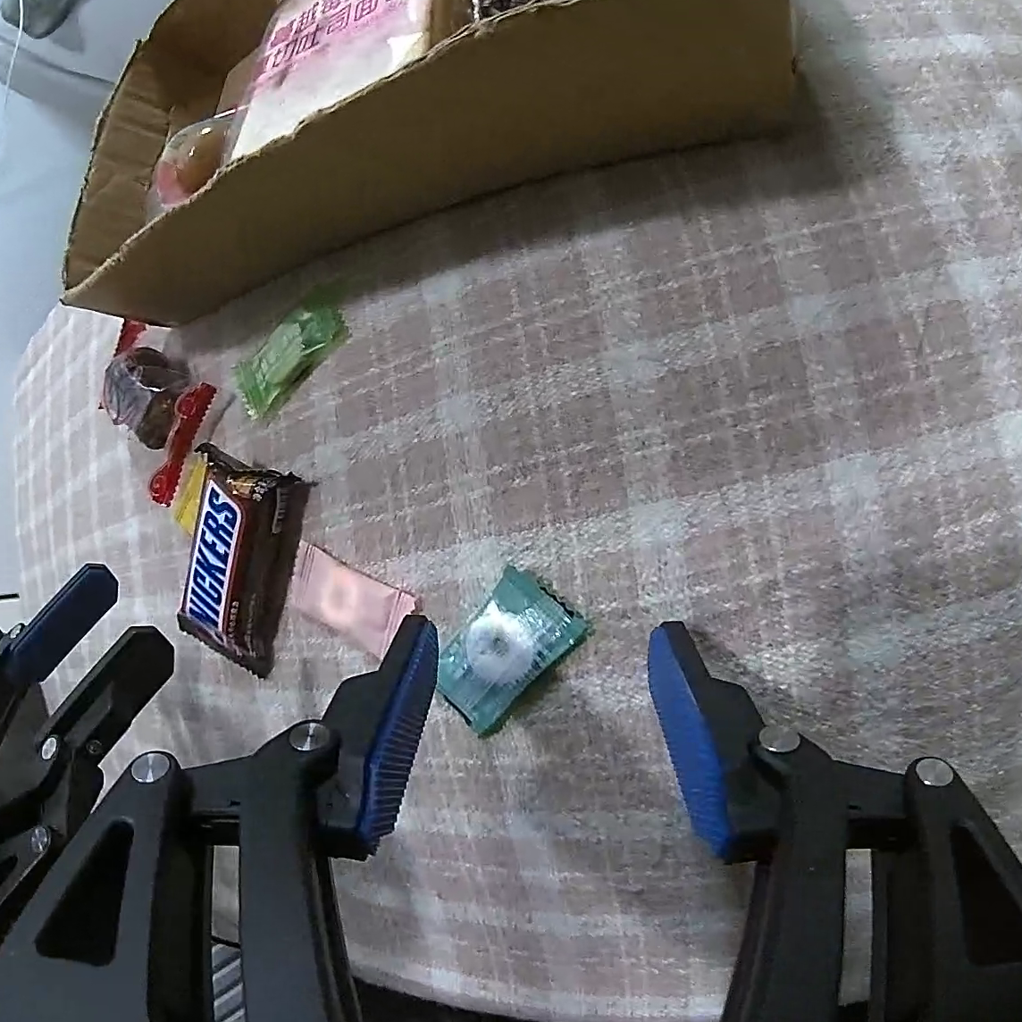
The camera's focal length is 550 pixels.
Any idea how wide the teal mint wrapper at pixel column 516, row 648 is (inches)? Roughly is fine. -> roughly 1 inch
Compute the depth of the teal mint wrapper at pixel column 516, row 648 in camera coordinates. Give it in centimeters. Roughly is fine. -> It's 13 centimeters away.
